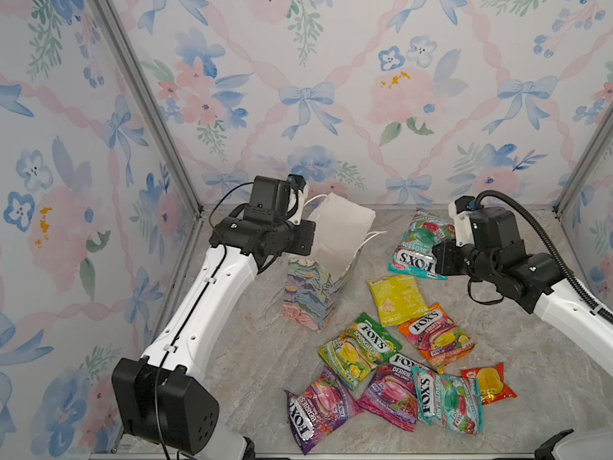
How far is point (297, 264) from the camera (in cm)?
76.1
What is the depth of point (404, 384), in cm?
84.1
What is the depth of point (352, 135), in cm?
107.1
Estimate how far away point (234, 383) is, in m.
0.879
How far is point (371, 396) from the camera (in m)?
0.839
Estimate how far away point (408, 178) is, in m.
1.194
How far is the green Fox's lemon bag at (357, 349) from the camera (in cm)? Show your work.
Actual size ≈ 17.3 cm
Edges: (332, 374), (382, 324)
Size in the image = √((382 - 332)² + (374 - 324)²) = 71 px
Focal length ≈ 380 px
Depth = focal length × actual size / size in the image = 380 × 17.3 / 71 = 92.6 cm
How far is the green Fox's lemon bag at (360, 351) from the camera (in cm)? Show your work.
Actual size ≈ 11.0 cm
Edges: (343, 334), (377, 368)
Size in the image = √((377 - 343)² + (368 - 334)²) = 48 px
Depth = focal length × actual size / size in the image = 380 × 11.0 / 48 = 87.1 cm
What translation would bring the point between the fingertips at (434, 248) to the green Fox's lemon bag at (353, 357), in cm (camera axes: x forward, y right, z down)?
7.9, -17.2, 25.1
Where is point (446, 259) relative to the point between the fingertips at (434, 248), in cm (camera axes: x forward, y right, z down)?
-10.6, 0.1, 1.9
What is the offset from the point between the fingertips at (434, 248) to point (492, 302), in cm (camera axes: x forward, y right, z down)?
-13.3, 7.5, 9.3
